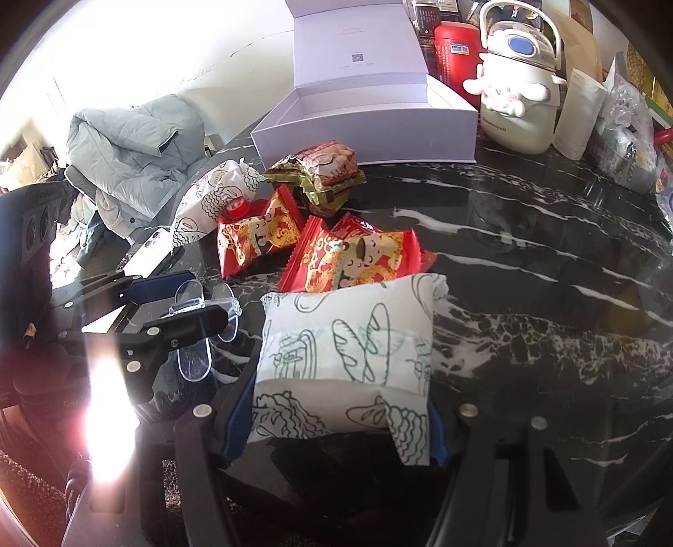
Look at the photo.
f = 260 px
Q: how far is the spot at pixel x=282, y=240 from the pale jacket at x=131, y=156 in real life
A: approximately 81.7 centimeters
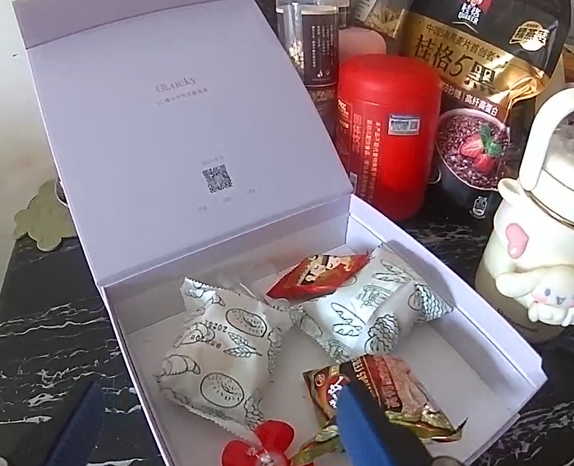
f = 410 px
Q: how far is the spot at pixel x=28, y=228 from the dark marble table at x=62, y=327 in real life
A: approximately 18.3 centimeters
